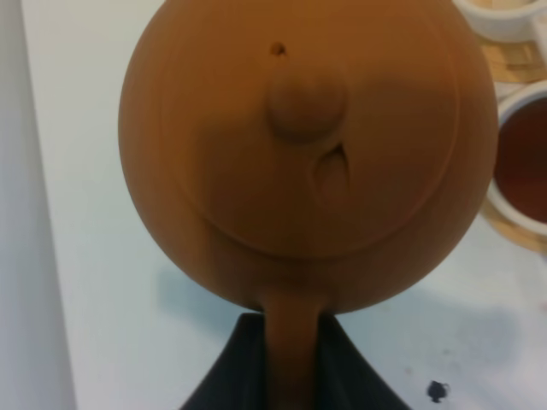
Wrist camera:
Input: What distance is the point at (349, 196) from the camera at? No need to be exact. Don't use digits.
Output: ten centimetres
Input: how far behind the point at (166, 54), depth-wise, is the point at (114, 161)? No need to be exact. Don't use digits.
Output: twenty-six centimetres
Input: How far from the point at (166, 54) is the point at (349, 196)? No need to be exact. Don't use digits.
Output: five centimetres
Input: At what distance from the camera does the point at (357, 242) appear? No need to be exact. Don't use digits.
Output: ten centimetres
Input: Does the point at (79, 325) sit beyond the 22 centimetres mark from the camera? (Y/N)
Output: Y
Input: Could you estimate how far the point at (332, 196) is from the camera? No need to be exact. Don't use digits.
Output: ten centimetres
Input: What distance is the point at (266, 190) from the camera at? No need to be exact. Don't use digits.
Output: ten centimetres
